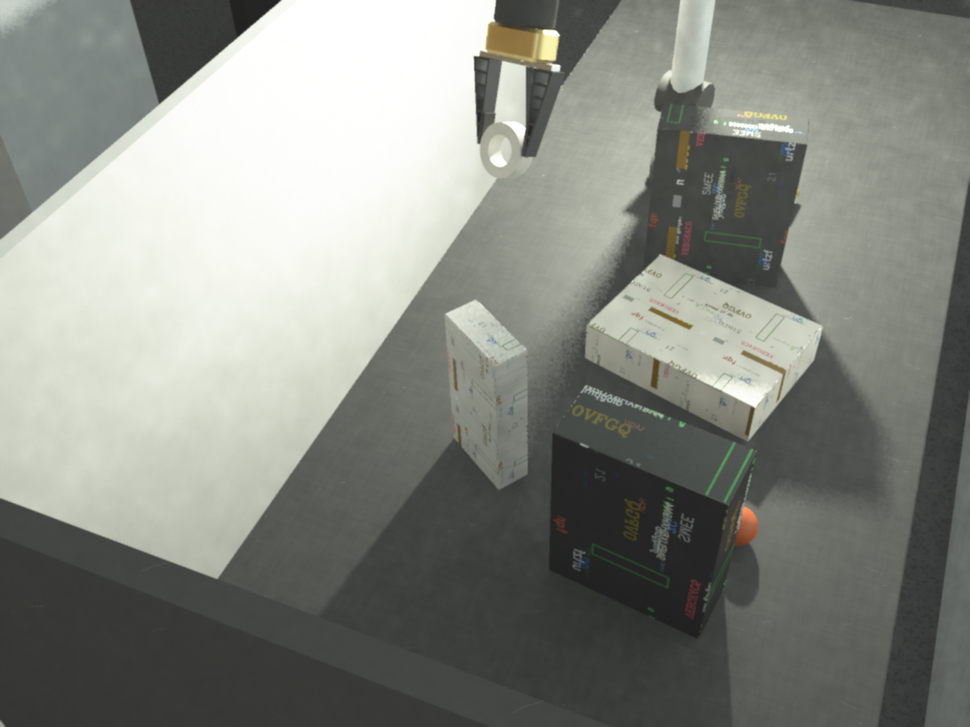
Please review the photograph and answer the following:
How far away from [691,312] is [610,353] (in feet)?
0.343

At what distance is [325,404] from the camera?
173.1cm

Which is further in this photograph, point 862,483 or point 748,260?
point 748,260

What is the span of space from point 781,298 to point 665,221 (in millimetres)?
175

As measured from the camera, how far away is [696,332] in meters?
1.183

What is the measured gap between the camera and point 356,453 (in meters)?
1.143

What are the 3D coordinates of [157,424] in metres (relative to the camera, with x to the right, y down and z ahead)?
(-0.404, 0.075, 1.295)

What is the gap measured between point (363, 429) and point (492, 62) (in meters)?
0.418

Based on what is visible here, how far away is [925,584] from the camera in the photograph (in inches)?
69.13

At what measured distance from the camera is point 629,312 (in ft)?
3.967

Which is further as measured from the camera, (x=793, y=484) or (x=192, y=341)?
(x=192, y=341)

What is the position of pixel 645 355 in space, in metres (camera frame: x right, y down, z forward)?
(0.178, -0.009, 1.164)

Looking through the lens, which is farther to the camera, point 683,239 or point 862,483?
point 683,239

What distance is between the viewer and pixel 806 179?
4.846 ft

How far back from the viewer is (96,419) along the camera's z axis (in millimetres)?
1180

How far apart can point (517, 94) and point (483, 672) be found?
1526 mm

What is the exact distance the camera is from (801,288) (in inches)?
51.74
